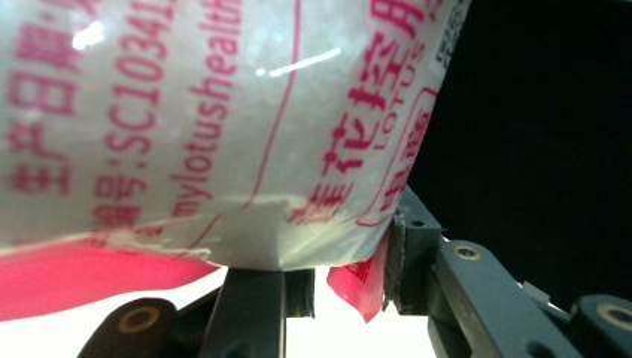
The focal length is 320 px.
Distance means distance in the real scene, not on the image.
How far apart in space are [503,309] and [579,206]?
0.237m

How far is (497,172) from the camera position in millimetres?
254

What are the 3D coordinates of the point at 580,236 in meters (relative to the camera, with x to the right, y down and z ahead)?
(0.194, 0.042, 0.235)

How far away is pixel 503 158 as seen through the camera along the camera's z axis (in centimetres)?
25.1

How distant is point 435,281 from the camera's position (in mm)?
74

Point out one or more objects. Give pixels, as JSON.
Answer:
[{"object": "pack", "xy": [207, 127]}]

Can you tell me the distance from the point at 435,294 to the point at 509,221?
0.220 m

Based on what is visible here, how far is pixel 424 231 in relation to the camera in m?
0.074

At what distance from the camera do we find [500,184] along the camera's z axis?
0.254m

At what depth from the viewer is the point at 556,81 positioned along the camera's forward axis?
0.228 m

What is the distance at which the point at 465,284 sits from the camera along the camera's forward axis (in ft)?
0.204

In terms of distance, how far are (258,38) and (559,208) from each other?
0.902 feet

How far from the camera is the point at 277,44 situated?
4.2cm

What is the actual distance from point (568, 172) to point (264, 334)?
0.264 metres

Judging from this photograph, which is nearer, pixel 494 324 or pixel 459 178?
pixel 494 324

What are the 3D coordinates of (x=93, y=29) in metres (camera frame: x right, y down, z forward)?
(-0.026, -0.018, 0.037)

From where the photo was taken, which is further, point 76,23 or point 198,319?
point 198,319

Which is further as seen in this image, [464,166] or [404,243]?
[464,166]
